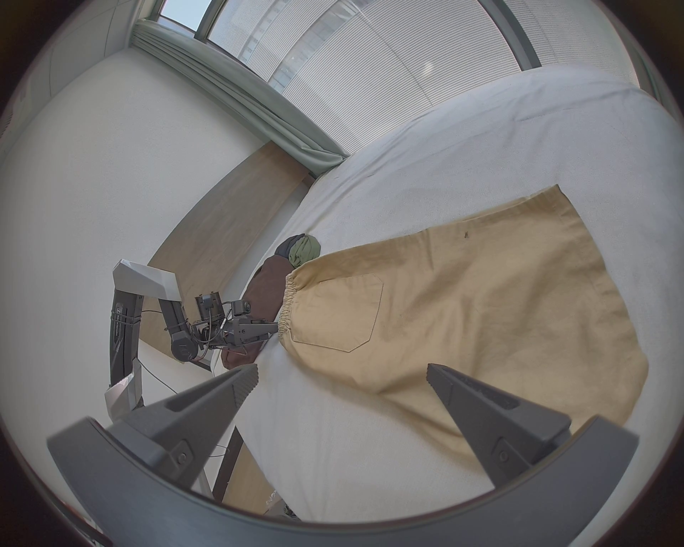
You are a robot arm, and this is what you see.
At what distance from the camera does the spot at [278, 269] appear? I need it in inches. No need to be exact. 22 inches
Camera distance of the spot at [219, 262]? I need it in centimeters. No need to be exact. 86 centimeters
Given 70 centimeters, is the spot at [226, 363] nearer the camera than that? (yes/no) yes
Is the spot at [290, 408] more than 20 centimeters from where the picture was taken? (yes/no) yes
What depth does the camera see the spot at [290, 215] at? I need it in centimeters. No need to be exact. 120 centimeters
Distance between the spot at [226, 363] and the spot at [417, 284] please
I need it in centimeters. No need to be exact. 61 centimeters
